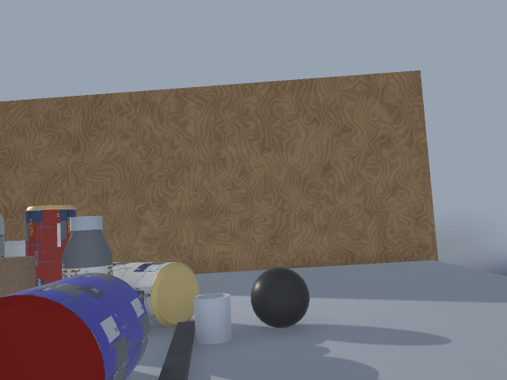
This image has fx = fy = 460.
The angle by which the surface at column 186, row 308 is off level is 90 degrees.
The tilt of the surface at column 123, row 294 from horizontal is 48 degrees.
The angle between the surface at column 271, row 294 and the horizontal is 75 degrees.
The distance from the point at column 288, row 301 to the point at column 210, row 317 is 7 centimetres.
